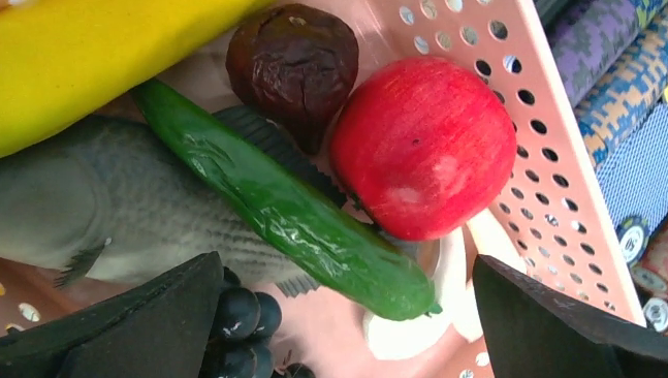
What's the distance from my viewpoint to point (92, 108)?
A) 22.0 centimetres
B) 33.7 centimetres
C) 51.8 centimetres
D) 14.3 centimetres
D) 14.3 centimetres
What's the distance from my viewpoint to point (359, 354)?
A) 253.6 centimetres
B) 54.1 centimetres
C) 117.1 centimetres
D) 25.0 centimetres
D) 25.0 centimetres
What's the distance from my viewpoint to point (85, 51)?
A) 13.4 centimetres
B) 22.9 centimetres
A) 13.4 centimetres
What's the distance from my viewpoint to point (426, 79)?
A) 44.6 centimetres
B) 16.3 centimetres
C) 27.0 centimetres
B) 16.3 centimetres
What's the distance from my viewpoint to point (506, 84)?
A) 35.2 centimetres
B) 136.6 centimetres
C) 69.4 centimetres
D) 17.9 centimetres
D) 17.9 centimetres
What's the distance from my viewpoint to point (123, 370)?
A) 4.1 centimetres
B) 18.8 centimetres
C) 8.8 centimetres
C) 8.8 centimetres
